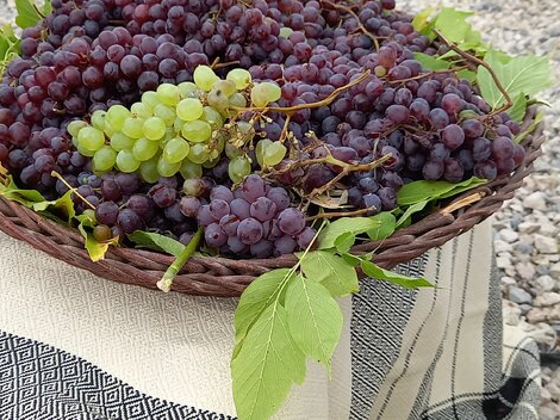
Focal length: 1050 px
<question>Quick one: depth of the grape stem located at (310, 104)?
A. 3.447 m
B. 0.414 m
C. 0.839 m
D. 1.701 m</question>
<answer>C.</answer>
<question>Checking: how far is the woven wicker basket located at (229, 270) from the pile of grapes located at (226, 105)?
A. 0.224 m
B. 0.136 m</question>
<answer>B.</answer>
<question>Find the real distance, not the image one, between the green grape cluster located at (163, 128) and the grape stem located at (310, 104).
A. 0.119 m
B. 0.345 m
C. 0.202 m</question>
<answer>A.</answer>
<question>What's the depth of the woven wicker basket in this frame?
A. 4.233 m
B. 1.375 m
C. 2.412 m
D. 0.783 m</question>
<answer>D.</answer>
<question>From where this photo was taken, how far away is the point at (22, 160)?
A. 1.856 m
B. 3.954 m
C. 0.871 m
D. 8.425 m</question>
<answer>C.</answer>
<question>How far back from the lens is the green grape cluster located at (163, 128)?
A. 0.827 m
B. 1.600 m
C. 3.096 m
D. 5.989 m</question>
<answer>A.</answer>
